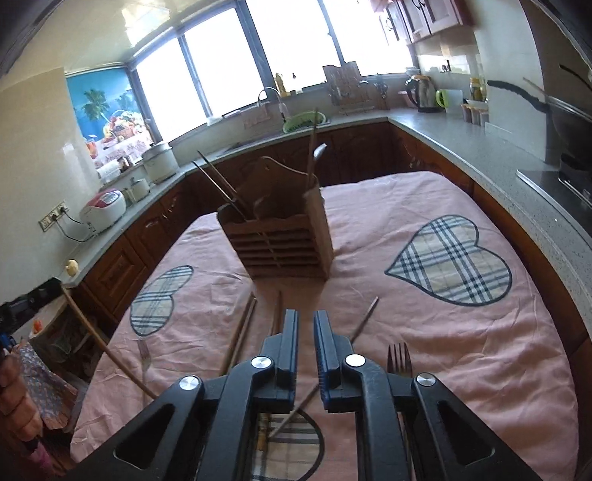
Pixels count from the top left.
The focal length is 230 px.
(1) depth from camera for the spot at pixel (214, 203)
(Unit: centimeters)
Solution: Its depth is about 157.8 cm.
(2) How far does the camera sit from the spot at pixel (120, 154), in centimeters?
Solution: The depth is 149.5 cm.
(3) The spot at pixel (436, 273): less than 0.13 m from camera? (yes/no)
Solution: No
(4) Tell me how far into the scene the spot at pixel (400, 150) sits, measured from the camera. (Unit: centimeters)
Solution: Looks like 103.4 cm.
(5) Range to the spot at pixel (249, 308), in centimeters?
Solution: The depth is 33.0 cm.
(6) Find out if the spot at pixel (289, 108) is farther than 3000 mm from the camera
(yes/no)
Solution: No
